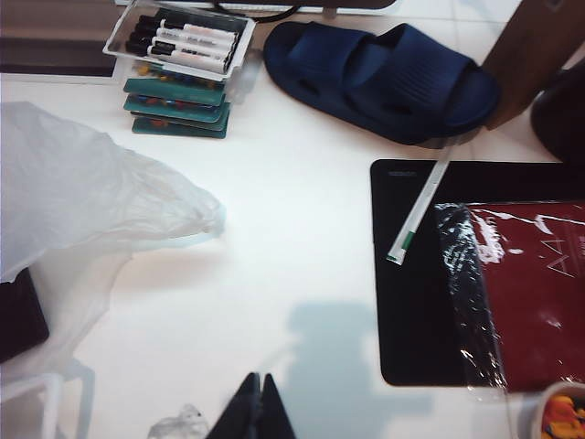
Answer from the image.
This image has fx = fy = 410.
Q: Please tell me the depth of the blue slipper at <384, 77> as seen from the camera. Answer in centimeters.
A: 50.3 cm
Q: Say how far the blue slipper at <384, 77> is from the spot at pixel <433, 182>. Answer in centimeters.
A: 15.0 cm
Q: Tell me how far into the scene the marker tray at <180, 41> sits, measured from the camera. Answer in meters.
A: 0.550 m
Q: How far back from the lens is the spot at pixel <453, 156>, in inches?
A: 22.5 in
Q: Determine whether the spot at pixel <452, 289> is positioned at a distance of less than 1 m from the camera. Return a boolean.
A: True
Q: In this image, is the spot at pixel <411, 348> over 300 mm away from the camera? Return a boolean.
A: True
